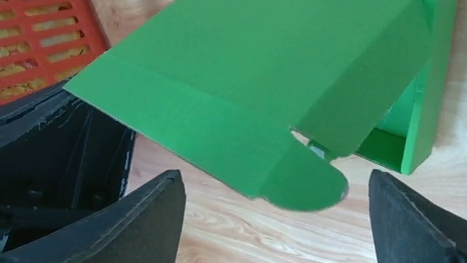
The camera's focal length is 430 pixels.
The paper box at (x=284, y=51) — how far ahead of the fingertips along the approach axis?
Still 1.6 inches.
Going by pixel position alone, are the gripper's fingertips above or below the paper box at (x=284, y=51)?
The gripper's fingertips appear below the paper box at (x=284, y=51) in the photo.
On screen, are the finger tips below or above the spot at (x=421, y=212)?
The finger tips appear above the spot at (x=421, y=212) in the image.
